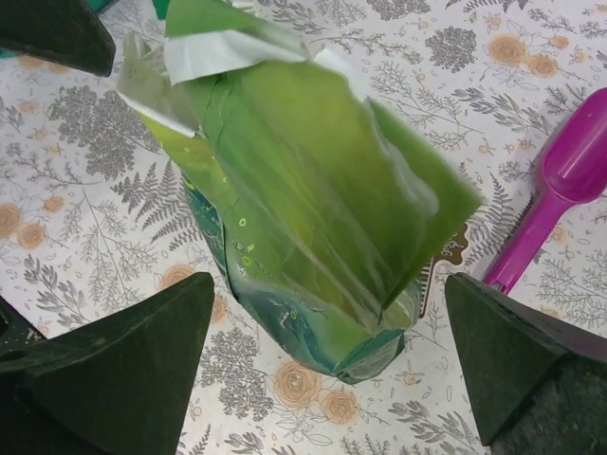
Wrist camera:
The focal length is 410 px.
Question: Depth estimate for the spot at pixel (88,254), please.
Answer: From the viewpoint of this photo, the spot at pixel (88,254) is 16.8 in away.

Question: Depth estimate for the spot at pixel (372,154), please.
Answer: From the viewpoint of this photo, the spot at pixel (372,154) is 5.3 in away.

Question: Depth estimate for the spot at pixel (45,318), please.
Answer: From the viewpoint of this photo, the spot at pixel (45,318) is 16.2 in away.

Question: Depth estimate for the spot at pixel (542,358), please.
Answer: From the viewpoint of this photo, the spot at pixel (542,358) is 3.1 in away.

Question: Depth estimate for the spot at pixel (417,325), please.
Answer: From the viewpoint of this photo, the spot at pixel (417,325) is 14.2 in away.

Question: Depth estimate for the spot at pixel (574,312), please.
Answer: From the viewpoint of this photo, the spot at pixel (574,312) is 13.5 in away.

